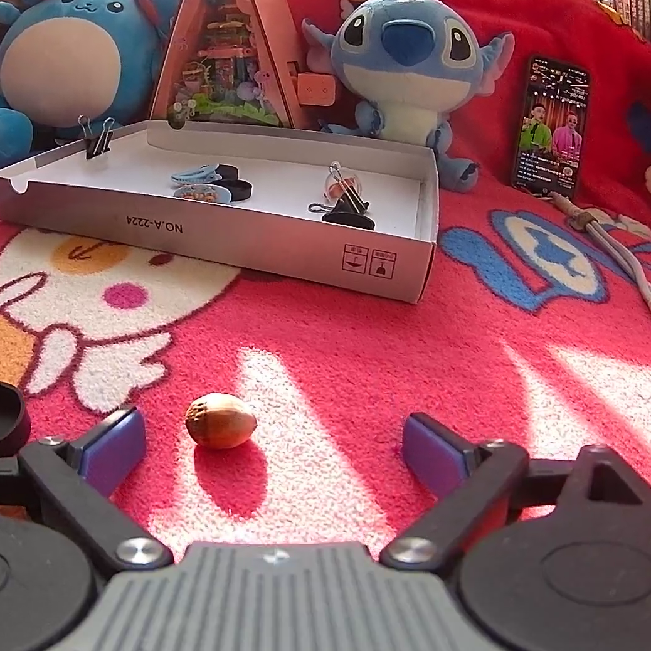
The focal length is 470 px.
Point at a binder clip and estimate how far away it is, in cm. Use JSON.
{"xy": [96, 143], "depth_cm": 38.1}
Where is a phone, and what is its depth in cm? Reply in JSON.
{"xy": [550, 135], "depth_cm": 41.5}
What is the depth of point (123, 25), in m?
0.414
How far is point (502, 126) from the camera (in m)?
0.440
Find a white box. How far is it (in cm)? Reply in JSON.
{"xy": [118, 194], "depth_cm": 24.8}
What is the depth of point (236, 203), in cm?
33.1
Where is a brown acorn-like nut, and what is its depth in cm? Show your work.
Position in the image: (219, 421)
Edges: (190, 436), (248, 407)
Size in the image = √((248 − 190)² + (436 − 407)²) = 65 px
Actual size ≈ 2.1 cm
Depth = focal length × actual size / size in the image = 470 × 2.1 / 65 = 15.2 cm
